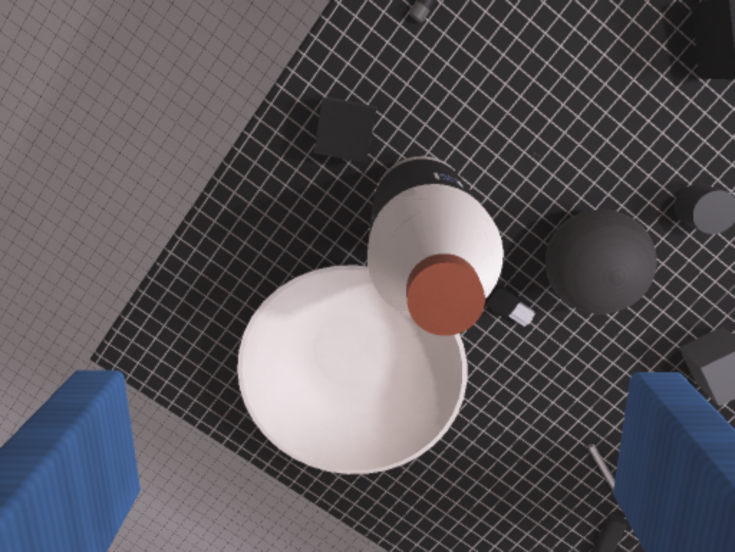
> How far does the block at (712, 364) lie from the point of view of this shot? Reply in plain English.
41.8 cm or so.
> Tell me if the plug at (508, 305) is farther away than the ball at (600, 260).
yep
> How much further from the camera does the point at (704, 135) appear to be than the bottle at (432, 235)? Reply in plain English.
It's 14.1 cm farther away.
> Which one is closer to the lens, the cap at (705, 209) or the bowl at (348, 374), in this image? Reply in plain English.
The closer one is the cap.
